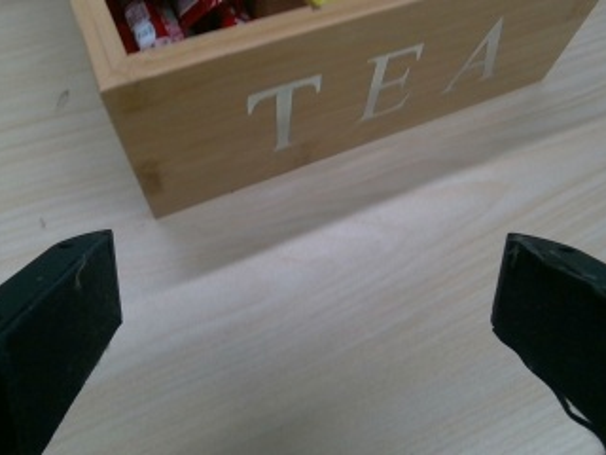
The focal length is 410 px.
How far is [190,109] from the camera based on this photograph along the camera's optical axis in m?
0.14

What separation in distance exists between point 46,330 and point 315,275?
0.12 meters

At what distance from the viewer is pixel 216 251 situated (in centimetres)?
17.9

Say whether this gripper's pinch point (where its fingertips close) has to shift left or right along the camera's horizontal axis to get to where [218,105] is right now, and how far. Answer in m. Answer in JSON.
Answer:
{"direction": "left", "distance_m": 0.031}

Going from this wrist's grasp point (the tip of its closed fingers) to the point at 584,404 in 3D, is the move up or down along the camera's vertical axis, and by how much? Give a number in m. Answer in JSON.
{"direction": "down", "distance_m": 0.025}

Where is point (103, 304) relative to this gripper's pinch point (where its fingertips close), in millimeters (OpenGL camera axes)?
(-42, -10, 31)

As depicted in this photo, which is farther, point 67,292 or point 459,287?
point 459,287

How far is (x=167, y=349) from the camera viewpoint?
0.515 ft

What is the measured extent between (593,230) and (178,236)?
0.19 meters

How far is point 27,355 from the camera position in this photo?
60 mm

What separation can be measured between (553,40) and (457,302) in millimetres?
150

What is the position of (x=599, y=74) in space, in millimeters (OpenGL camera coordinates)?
(172, 89, -254)

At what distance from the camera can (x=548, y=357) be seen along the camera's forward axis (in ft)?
0.27

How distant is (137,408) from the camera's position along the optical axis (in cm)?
14.6

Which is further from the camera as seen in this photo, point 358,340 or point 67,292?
point 358,340

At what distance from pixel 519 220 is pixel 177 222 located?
15.8 centimetres

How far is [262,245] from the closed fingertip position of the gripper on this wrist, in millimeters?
72

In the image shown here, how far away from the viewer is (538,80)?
0.818 ft

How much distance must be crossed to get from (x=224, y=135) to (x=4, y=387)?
12.2 centimetres

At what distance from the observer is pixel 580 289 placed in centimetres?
7.6

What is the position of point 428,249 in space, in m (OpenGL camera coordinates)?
(0.055, -0.010, -0.187)

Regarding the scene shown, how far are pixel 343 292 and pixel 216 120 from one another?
87mm

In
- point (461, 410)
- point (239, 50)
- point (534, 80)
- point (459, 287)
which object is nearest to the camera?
point (239, 50)

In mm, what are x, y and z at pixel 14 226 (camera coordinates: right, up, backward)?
(-133, 0, -176)

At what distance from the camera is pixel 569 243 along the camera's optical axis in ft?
0.64

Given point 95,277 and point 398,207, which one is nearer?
point 95,277

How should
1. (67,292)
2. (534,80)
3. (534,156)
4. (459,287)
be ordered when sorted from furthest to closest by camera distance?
1. (534,80)
2. (534,156)
3. (459,287)
4. (67,292)
